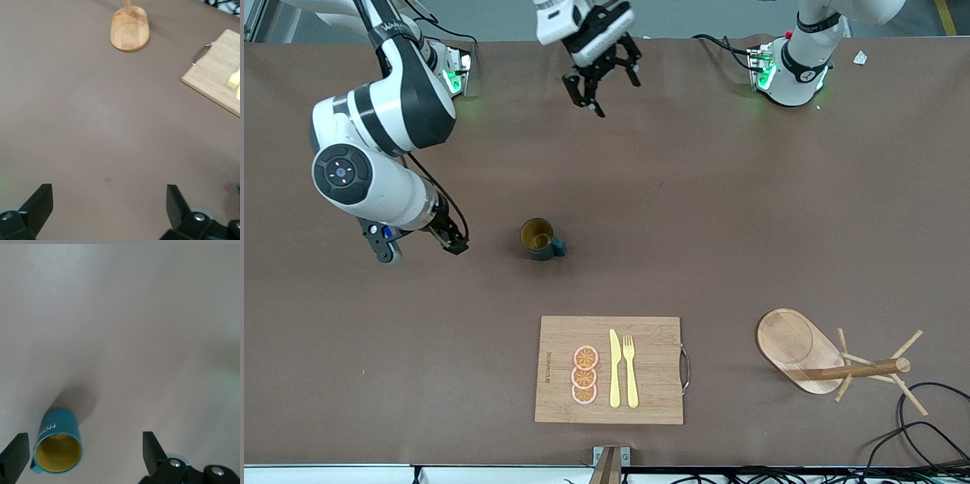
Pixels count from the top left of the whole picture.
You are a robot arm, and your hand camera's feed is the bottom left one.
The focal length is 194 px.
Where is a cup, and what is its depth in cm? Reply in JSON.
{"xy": [57, 441], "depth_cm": 38.9}
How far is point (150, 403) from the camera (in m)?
0.438
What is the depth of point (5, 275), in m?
0.325
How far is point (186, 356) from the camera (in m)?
0.426
